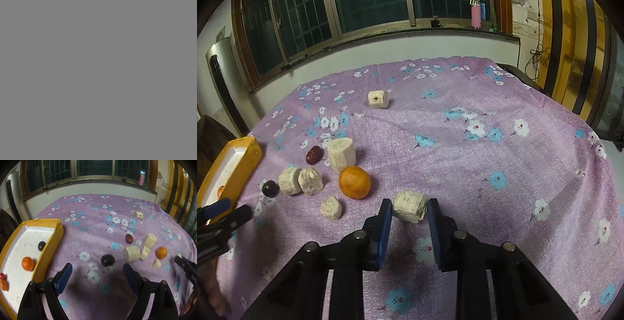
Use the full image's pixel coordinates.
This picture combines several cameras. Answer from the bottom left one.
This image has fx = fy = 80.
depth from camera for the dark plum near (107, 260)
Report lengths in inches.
approx. 5.2 in

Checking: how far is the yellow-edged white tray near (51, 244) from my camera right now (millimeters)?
approx. 139 mm

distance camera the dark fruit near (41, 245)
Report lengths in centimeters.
approx. 14.8 cm

